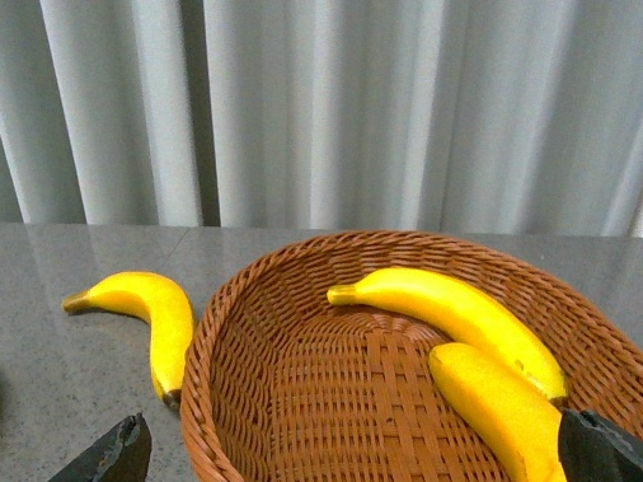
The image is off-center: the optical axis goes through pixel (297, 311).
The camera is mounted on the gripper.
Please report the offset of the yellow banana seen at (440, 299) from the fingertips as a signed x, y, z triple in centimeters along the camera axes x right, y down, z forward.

10.0, -3.2, 28.6

